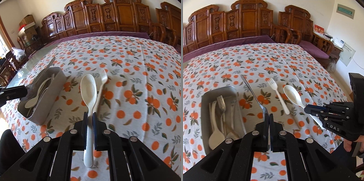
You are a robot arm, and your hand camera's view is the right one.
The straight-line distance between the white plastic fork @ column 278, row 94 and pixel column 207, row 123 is 26 cm.
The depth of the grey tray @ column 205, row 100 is 21 cm.
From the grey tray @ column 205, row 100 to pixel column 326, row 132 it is 43 cm.
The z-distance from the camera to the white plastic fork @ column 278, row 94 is 31 cm.
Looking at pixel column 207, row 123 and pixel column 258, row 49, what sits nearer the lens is pixel column 207, row 123.
